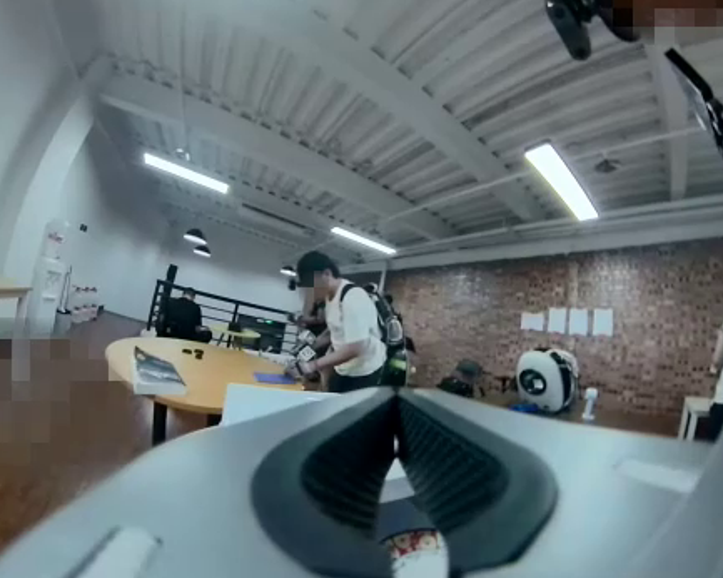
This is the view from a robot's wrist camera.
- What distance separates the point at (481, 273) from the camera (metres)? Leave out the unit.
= 3.41
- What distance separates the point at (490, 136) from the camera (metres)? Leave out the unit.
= 1.79
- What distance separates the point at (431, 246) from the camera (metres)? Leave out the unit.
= 3.77
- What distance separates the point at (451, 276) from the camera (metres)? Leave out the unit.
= 3.87
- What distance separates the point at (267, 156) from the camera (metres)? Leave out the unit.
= 2.39
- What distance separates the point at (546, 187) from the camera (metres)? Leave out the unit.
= 2.20
